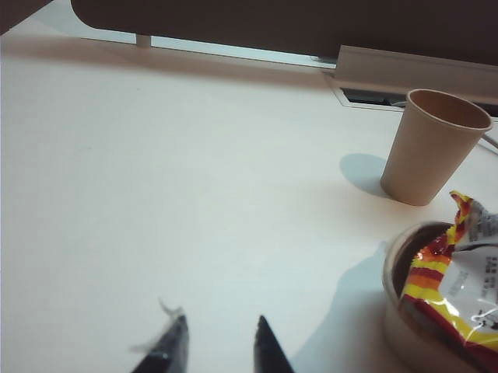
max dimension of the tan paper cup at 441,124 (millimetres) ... 109
